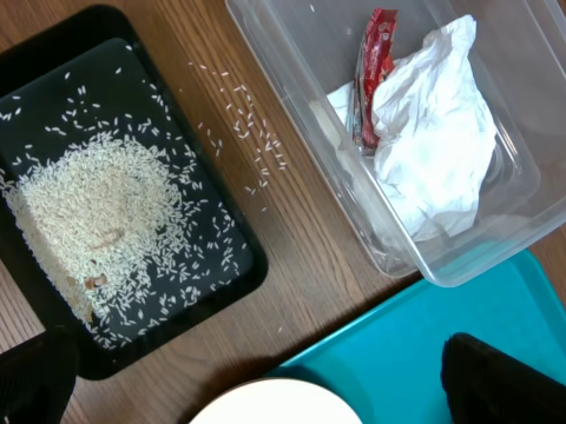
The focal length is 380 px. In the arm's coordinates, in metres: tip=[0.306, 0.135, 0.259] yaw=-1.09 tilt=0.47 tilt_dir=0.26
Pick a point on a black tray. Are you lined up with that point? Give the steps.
Black tray: at (97, 31)
Spot straight below the gripper: (229, 250)
Gap right in the image: about -0.118 m
Gap up in the image: about 0.191 m
Image right, in the arm's axes = (cos(yaw), sin(yaw)) = (cos(-1.09), sin(-1.09)) = (0.462, -0.887)
Image up, in the arm's axes = (-sin(yaw), cos(yaw)) = (0.887, 0.462)
Move = gap right * image right + gap up * image up = -0.118 * (0.462, -0.887) + 0.191 * (0.887, 0.462) = (0.115, 0.193) m
Goal = tip + move = (0.306, 0.135) + (0.115, 0.193) = (0.421, 0.328) m
Distance to move = sqrt(0.115^2 + 0.193^2) = 0.225 m
Lined up (within 0.02 m)? 0.225 >= 0.02, so no
